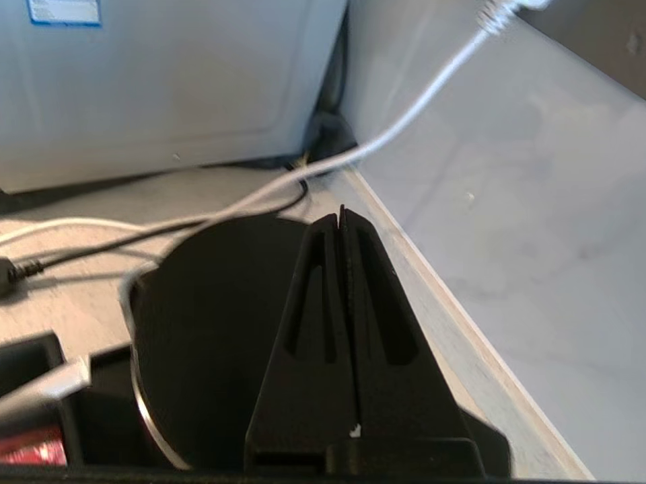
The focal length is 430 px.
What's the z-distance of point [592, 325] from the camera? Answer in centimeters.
Point [592, 325] sits about 31.3 cm away.
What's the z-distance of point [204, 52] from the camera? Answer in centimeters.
Point [204, 52] sits about 35.5 cm away.
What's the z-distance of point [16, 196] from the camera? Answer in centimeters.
Point [16, 196] sits about 36.7 cm away.
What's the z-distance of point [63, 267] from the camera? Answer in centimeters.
Point [63, 267] sits about 36.2 cm away.
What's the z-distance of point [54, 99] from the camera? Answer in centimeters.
Point [54, 99] sits about 31.8 cm away.
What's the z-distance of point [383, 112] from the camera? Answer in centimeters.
Point [383, 112] sits about 44.6 cm away.
